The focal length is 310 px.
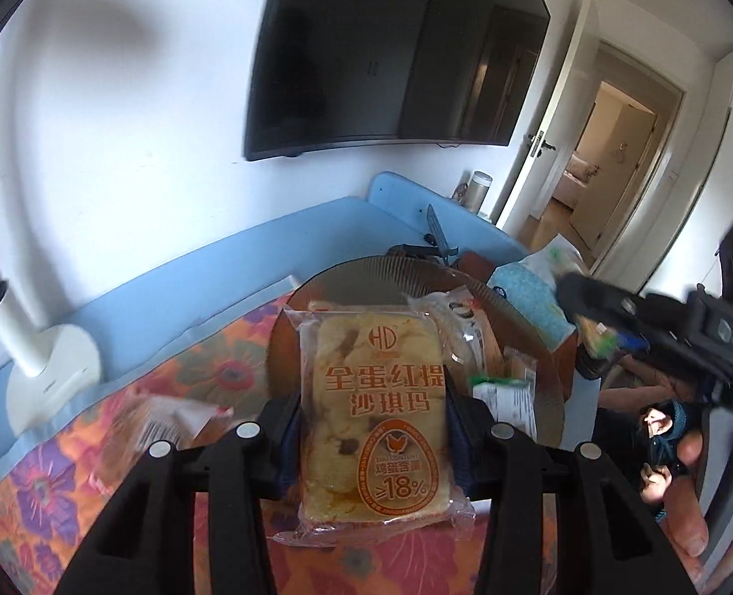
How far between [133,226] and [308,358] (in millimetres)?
347

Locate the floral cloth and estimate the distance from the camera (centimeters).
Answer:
(186, 382), 24.6 centimeters

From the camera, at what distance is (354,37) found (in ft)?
0.82

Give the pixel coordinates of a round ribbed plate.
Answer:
(375, 267)

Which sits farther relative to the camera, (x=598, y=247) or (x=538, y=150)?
(x=598, y=247)

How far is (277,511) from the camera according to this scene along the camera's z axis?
0.624ft

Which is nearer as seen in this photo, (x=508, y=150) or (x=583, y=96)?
(x=508, y=150)

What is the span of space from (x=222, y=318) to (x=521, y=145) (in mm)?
1703

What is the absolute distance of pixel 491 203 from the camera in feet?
5.13

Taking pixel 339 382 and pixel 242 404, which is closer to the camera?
pixel 339 382

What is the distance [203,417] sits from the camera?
198 mm

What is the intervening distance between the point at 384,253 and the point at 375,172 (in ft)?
0.78

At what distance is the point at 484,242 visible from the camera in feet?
1.56

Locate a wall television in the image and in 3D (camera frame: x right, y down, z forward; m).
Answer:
(400, 59), at (0.042, -0.318, 0.318)

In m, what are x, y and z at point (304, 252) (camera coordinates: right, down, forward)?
(-0.091, -0.066, 0.443)

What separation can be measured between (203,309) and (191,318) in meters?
0.02

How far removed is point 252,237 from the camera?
1.450ft

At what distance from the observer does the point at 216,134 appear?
31.1 centimetres

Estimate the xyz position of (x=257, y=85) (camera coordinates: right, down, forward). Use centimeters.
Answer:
(-10.3, -19.6, 22.2)

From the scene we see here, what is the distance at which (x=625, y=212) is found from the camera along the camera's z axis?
1.75 meters
